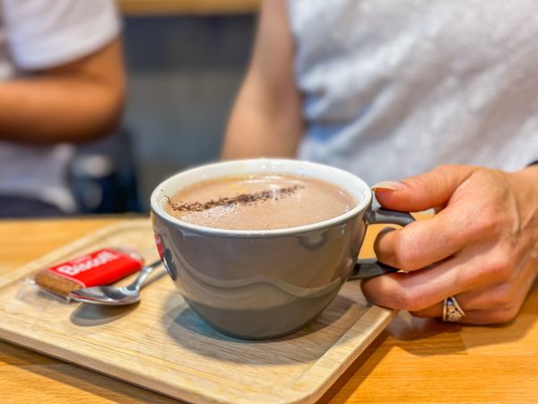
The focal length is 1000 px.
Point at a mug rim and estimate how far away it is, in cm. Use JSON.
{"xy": [272, 232], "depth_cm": 46.2}
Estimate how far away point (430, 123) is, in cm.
75.7
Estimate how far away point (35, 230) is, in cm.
67.9
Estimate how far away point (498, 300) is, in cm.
52.9
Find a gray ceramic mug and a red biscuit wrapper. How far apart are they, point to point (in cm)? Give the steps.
Gray ceramic mug: at (265, 258), depth ≈ 46.8 cm
Red biscuit wrapper: at (89, 270), depth ≈ 56.6 cm
Offset across the image ≈ 10.1 cm
Depth offset = 56.6 - 46.8 = 9.8 cm
Total distance = sqrt(offset across the image^2 + depth offset^2) = sqrt(10.1^2 + 9.8^2) = 14.1 cm
